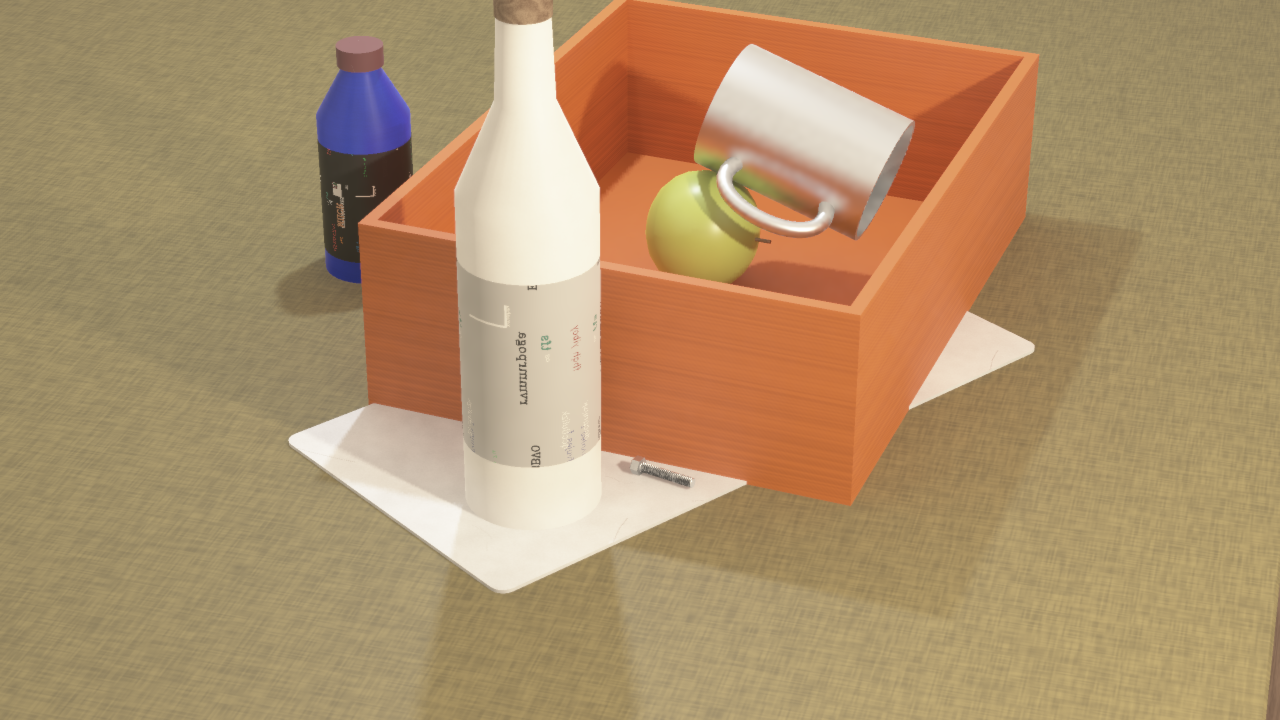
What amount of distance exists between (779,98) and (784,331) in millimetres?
236

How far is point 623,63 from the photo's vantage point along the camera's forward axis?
1.742 m

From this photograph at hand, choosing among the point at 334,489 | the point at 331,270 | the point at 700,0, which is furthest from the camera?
the point at 700,0

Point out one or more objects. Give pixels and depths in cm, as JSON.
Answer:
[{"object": "mug", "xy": [800, 146], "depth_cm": 151.5}]

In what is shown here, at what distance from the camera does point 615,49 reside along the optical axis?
5.649 ft

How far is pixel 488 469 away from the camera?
52.54 inches

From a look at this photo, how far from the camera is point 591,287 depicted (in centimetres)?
129.5

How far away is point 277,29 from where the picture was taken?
78.77 inches

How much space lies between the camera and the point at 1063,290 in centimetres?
160.0

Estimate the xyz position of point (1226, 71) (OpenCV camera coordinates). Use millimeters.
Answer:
(459, -226, 1928)

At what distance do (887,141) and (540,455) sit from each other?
0.334m

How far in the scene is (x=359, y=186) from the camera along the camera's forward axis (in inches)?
61.88

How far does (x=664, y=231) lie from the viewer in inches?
61.15

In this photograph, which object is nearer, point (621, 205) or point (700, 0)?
point (621, 205)

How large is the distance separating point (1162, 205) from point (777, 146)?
0.341 meters

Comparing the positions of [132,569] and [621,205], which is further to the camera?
[621,205]

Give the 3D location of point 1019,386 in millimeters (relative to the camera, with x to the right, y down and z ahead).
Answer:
(229, 16, 1489)

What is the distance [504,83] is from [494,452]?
20.6 centimetres
